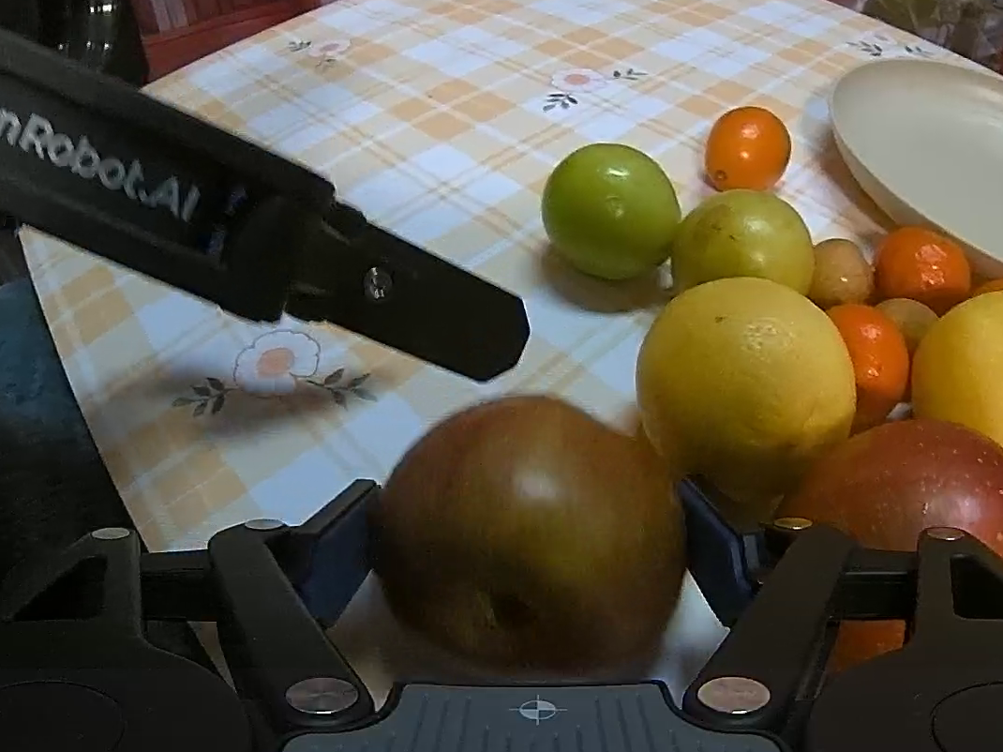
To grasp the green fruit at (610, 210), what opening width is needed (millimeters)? 45 millimeters.
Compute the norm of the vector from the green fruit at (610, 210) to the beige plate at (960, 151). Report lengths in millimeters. 213 millimeters.
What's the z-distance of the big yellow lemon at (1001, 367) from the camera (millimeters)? 152 millimeters.
